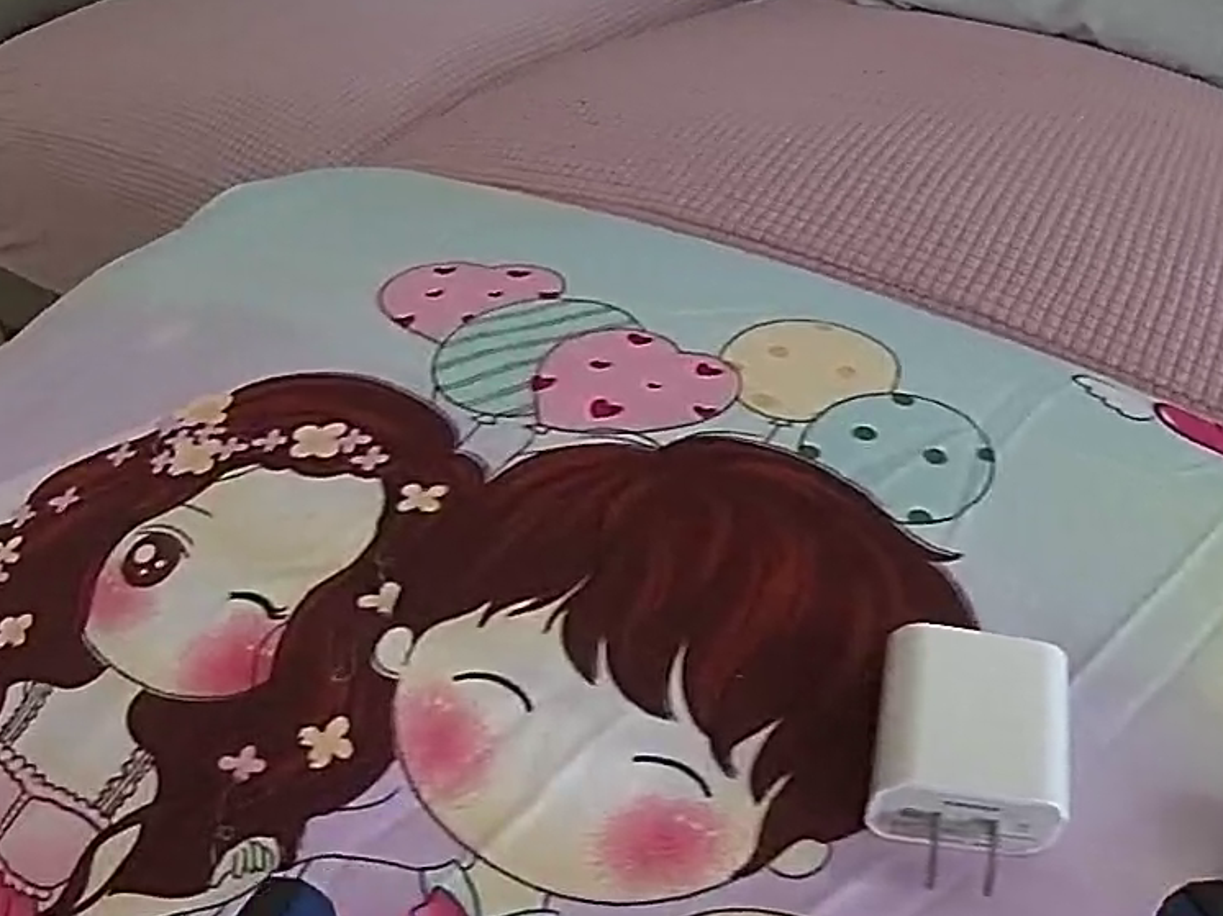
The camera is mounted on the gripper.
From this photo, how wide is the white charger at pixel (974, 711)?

It measures about 1.6 in.

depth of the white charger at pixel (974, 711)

8.3 in.

